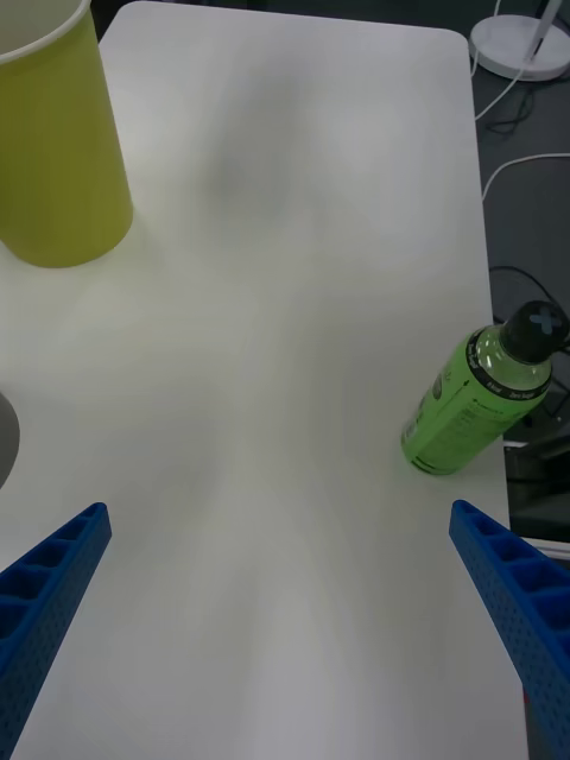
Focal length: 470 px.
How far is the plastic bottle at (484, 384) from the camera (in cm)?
31.0
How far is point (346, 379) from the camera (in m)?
0.476
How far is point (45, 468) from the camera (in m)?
0.427
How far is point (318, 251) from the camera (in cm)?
55.7
